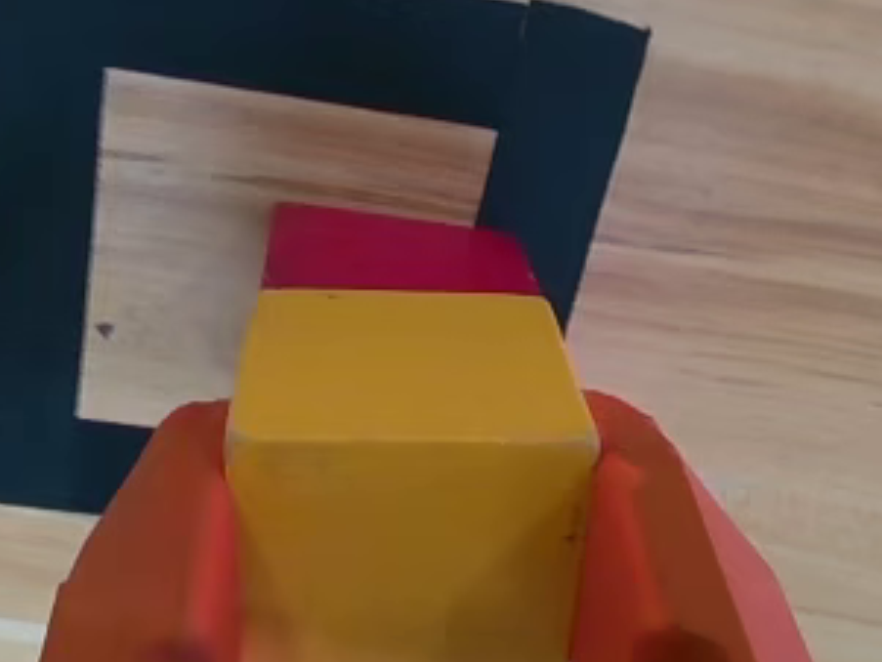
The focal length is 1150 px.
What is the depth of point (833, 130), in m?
0.184
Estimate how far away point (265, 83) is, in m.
0.180
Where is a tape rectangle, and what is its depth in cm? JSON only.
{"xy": [24, 203], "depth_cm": 18.8}
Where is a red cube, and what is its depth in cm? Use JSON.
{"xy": [399, 256], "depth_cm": 17.7}
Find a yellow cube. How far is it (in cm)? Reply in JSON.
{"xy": [399, 470], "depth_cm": 12.4}
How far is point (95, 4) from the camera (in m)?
0.175
